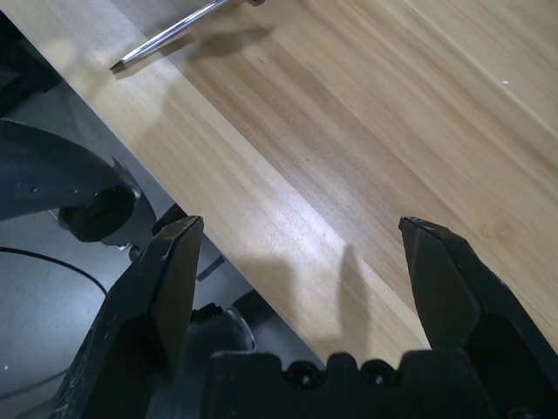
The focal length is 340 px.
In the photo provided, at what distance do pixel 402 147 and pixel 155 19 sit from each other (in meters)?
0.168

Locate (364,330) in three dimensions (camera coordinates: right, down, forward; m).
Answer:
(0.045, 0.063, 0.179)

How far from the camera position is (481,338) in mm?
81

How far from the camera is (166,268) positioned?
9.3 cm

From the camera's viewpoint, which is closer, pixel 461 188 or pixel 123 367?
pixel 123 367

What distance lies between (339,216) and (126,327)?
135mm

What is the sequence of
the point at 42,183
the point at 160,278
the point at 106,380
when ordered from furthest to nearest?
1. the point at 42,183
2. the point at 160,278
3. the point at 106,380

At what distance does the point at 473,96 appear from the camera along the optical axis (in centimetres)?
20.4

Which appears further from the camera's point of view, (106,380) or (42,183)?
(42,183)

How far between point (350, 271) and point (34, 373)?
823 mm

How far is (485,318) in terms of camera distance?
7.8cm

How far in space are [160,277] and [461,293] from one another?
3.01 inches

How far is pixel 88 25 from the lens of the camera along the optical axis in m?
0.210

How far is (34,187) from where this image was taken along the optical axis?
1.067ft

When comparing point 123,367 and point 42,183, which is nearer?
point 123,367

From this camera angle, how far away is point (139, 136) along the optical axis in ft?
0.647

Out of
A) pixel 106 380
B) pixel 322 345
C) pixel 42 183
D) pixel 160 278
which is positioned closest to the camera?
pixel 106 380

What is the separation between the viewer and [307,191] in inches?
7.58

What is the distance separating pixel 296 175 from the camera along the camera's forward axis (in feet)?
0.637

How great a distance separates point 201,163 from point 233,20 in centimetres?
9.4

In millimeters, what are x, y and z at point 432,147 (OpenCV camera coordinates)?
(90, -34, 198)

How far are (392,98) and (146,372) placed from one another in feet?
0.618

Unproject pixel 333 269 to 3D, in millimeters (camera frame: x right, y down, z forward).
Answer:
(31, 33, 185)
